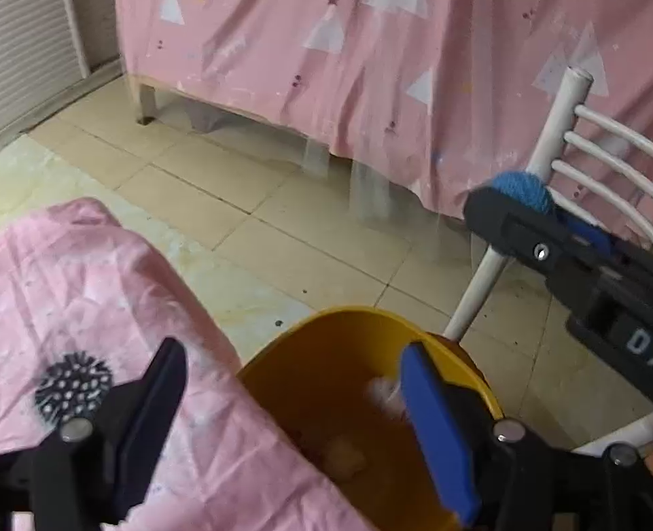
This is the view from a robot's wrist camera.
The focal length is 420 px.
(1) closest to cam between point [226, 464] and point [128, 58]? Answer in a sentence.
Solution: Of point [226, 464] and point [128, 58], the shallower in depth is point [226, 464].
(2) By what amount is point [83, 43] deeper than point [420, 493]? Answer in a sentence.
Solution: The offset in depth of point [83, 43] relative to point [420, 493] is 1256 mm.
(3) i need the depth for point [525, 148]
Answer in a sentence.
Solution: The z-distance from the camera to point [525, 148] is 976 mm.
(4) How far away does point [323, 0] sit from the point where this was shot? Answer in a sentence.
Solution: The z-distance from the camera to point [323, 0] is 989 mm.
